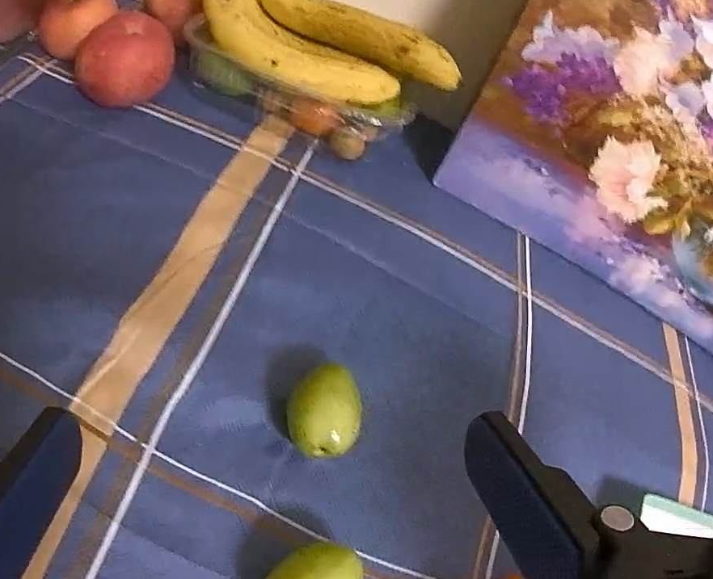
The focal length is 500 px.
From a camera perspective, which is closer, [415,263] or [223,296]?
[223,296]

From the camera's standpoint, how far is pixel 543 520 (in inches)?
3.14

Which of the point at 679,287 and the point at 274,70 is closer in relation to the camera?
the point at 274,70

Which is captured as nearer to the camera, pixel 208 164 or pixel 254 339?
pixel 254 339

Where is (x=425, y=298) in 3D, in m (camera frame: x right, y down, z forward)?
(0.047, 0.006, 0.333)

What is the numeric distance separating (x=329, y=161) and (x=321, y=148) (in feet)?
0.05

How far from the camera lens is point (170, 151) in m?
0.32

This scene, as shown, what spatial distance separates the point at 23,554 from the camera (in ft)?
0.22

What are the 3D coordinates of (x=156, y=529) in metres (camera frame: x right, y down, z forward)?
(-0.087, 0.112, 0.195)

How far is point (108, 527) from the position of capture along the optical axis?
0.611ft

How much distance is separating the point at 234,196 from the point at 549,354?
0.833 feet

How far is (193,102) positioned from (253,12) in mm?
88

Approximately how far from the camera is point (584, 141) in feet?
1.19

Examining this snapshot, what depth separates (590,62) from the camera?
0.32 metres

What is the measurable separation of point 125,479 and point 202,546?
48 millimetres

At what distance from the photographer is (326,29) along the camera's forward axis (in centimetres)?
34.6

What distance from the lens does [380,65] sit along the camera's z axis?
36.0 centimetres

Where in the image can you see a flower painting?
(699, 90)
